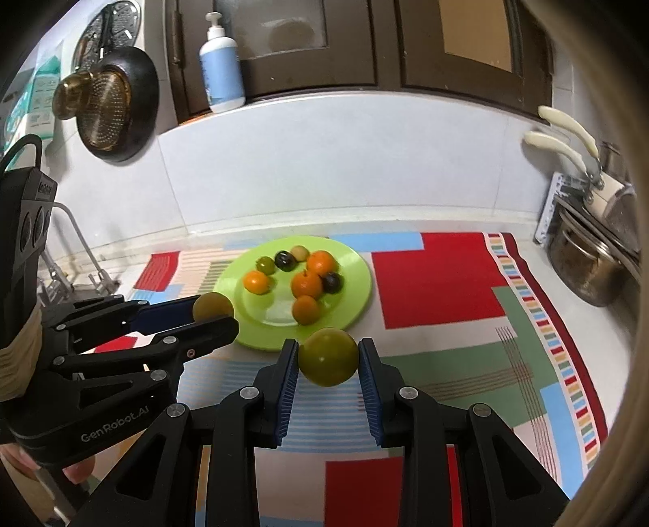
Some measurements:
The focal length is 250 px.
Q1. From where this photo was taken, how far away is the yellow-green fruit at column 327, row 356?
A1. Approximately 10.5 cm.

Q2. How wide is the yellow-green fruit at column 327, row 356 from the gripper's point of view?
A2. Probably around 2.9 cm.

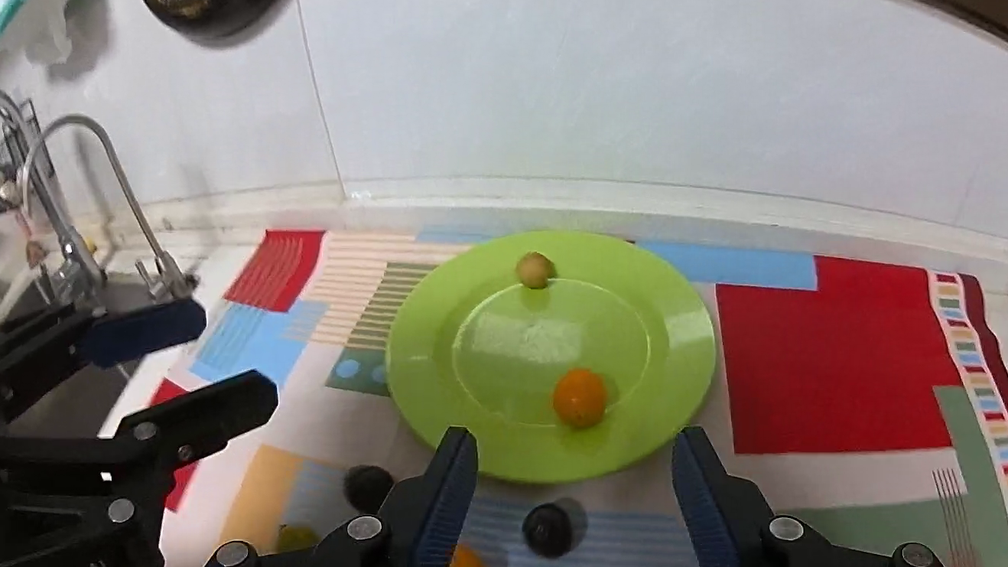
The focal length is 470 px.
Q3. From where this photo was taken, how far away is the orange at column 580, row 397?
A3. Approximately 25.6 cm.

Q4. How wide is the green plate at column 666, row 343 from the gripper's point of view?
A4. Probably around 21.4 cm.

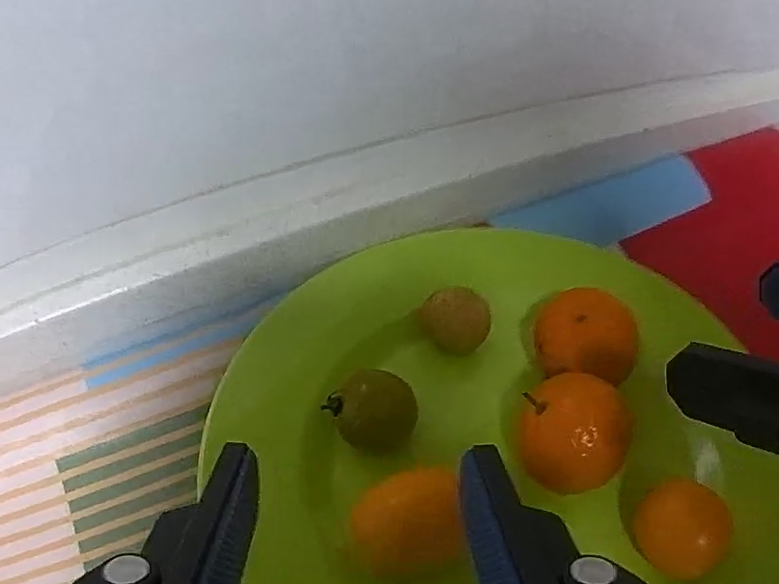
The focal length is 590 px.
Q5. From where this photo was taken, how far away is the orange at column 402, row 520?
A5. Approximately 16.1 cm.

Q6. How wide is the dark green fruit at column 374, row 408 from the gripper's point of view?
A6. Probably around 2.8 cm.

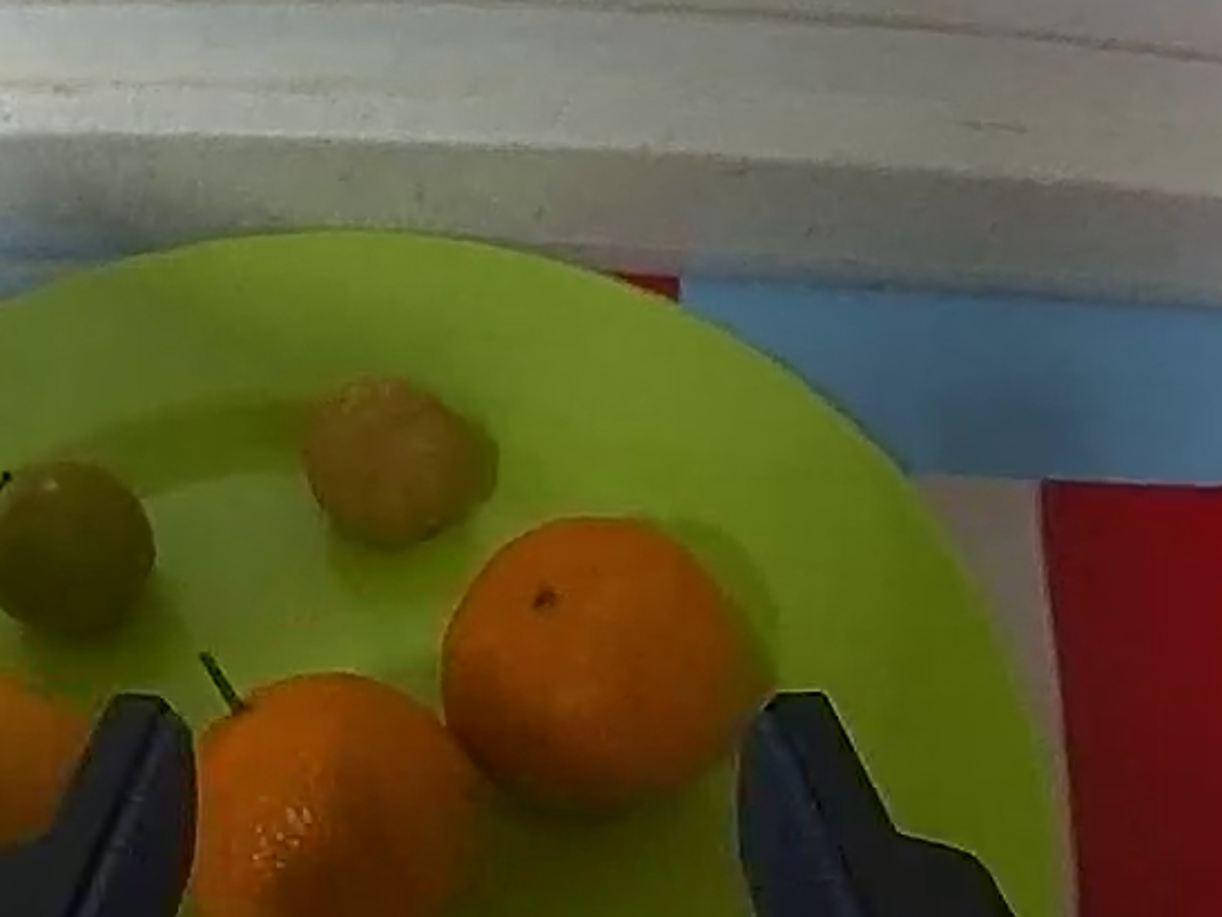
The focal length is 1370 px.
Q7. From where this photo was taken, how far away is the dark green fruit at column 65, row 543?
A7. Approximately 20.1 cm.

